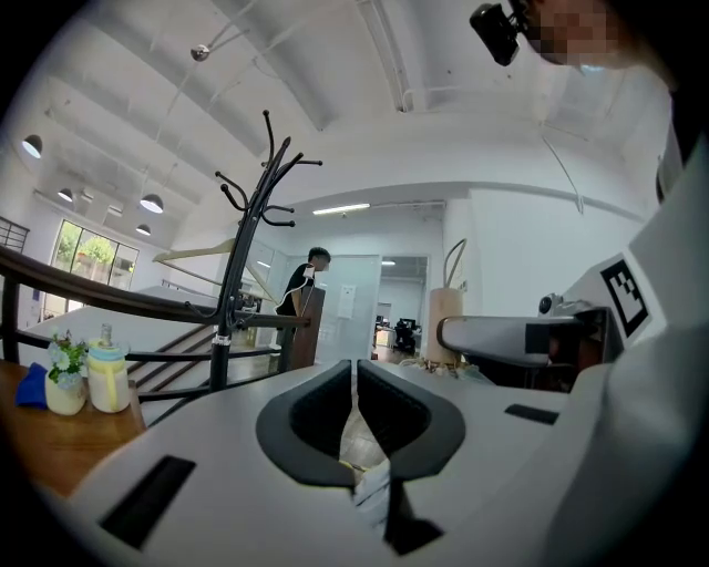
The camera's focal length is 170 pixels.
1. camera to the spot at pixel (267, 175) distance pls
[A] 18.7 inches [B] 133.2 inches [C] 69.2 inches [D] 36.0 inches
A
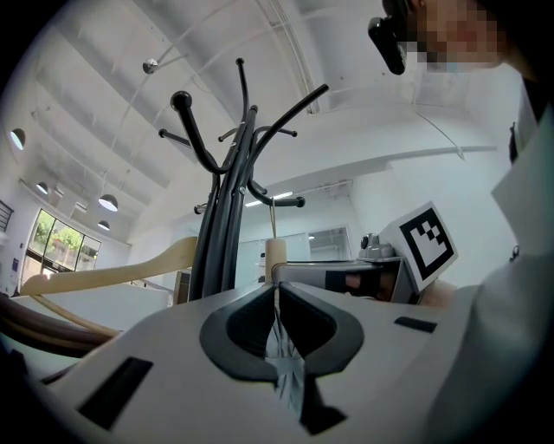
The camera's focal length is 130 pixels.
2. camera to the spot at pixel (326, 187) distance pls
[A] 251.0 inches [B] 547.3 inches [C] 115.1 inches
C
